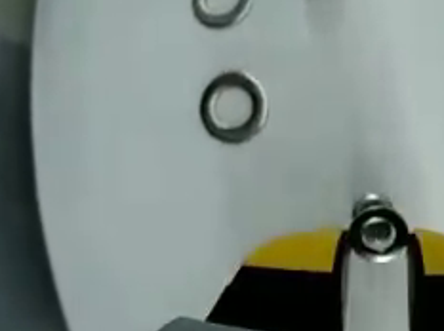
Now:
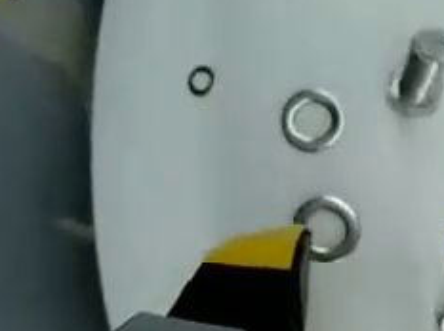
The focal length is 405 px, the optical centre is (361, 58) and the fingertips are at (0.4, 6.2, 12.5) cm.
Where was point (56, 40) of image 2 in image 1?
out of view
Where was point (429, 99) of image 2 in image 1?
out of view
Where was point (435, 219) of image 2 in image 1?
[348, 101]
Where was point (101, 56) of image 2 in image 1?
out of view
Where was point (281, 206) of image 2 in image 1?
[189, 90]
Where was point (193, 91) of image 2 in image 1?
out of view
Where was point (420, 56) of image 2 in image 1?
out of view
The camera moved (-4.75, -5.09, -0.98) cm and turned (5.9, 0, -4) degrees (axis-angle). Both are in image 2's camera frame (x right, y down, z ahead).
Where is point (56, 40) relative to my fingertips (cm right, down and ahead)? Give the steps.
Match in image 1: out of view, so can't triangulate
Depth: about 22.7 cm
Right of the camera: about -21.7 cm
Down from the camera: about -1.2 cm
Offset = (right, down, depth) - fingertips = (-21.7, -1.2, 22.7) - (0.4, 6.2, 12.5) = (-22.1, -7.4, 10.2) cm
Between the fingers? no
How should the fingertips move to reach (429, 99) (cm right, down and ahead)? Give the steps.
Match in image 1: out of view, so can't triangulate
Depth: about 21.7 cm
Right of the camera = (x - centre x) * depth / focal length = (429 - 361) * 21.7 / 405 = 3.6 cm
Down from the camera = (y - centre y) * depth / focal length = (99 - 58) * 21.7 / 405 = 2.2 cm
Offset = (right, down, depth) - fingertips = (3.6, 2.2, 21.7) - (0.4, 6.2, 12.5) = (3.2, -4.0, 9.2) cm
Between the fingers? no
